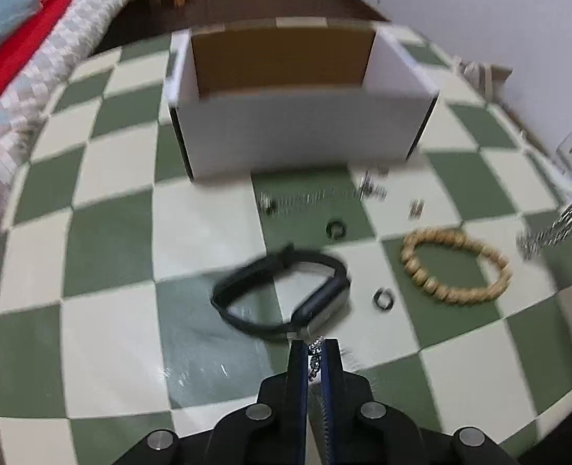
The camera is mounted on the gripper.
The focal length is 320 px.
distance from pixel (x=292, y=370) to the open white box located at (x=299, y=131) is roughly 16 cm
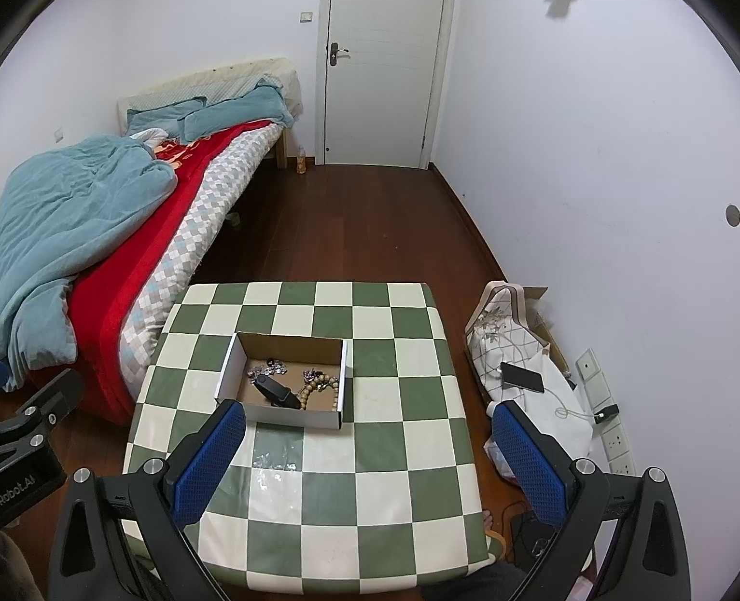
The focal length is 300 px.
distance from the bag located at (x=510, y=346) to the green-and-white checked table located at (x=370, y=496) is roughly 69 cm
